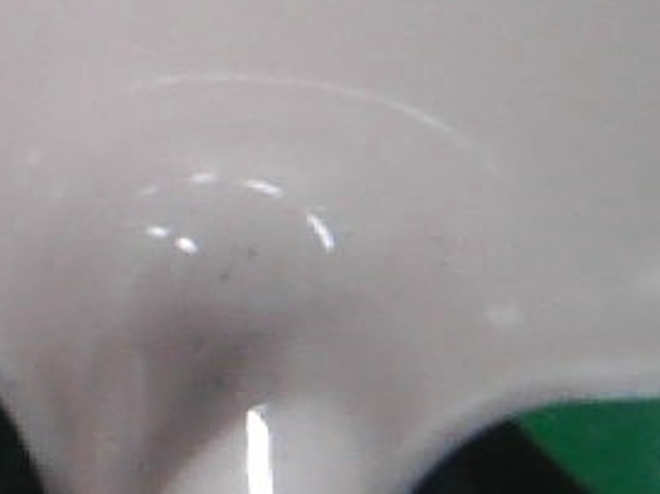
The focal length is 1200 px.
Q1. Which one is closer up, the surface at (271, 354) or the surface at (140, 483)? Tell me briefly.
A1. Going with the surface at (140, 483).

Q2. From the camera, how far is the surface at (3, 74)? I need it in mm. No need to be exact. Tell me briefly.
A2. Looks like 110mm.

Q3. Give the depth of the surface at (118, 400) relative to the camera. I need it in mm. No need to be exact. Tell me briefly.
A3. Around 114mm.

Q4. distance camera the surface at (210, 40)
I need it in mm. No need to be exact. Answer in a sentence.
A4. The surface at (210, 40) sits about 115mm away.

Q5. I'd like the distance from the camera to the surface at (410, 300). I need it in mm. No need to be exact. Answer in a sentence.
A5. It's 106mm away.

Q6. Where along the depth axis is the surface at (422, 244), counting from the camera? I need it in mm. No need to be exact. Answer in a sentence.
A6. It's about 111mm away.

